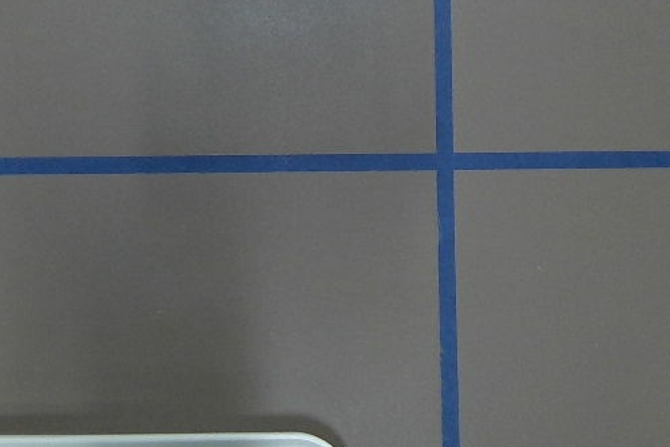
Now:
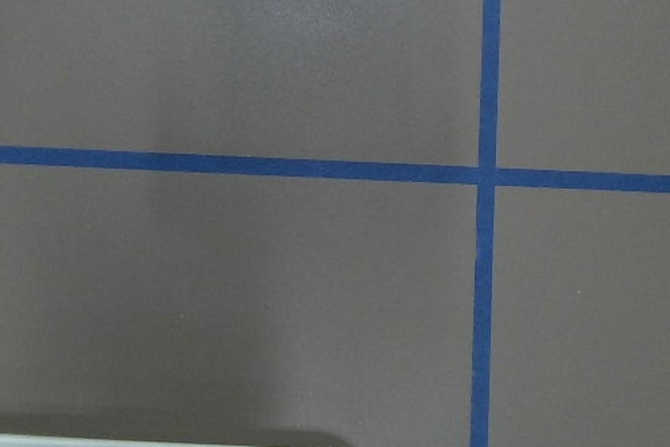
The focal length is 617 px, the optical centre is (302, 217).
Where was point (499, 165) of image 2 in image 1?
[456, 150]
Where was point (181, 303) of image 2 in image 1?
[158, 299]
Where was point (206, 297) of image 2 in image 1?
[182, 293]
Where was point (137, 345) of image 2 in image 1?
[118, 343]
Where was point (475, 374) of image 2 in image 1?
[444, 351]
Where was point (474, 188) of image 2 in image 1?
[433, 173]
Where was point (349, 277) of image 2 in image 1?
[319, 266]
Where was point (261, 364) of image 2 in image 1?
[238, 354]
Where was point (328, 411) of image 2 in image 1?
[305, 395]
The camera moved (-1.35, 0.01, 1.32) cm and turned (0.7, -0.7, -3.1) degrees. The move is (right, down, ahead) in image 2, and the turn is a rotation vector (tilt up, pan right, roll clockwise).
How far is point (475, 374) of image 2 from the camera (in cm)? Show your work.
In image 1: (444, 351)
Lens distortion: small
Without the rotation = (444, 351) rotated by (-0.7, 0.7, 3.1) degrees = (445, 367)
Parallax in x = 445 - 475 = -30 px
Pixels from centre = 445 - 302 = 143 px
Depth = (focal length * move right - pixels from centre * move ahead) / parallax = (617 * (-1.35) - 143 * 1.32) / (-30) = (-832.95 - 188.76) / (-30) = -1021.71 / (-30) = 34.1 cm
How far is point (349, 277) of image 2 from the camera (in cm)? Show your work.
In image 1: (319, 266)
Lens distortion: small
Without the rotation = (319, 266) rotated by (-0.7, 0.7, 3.1) degrees = (324, 275)
Parallax in x = 324 - 349 = -25 px
Pixels from centre = 324 - 302 = 22 px
Depth = (focal length * move right - pixels from centre * move ahead) / parallax = (617 * (-1.35) - 22 * 1.32) / (-25) = (-832.95 - 29.04) / (-25) = -861.99 / (-25) = 34.5 cm
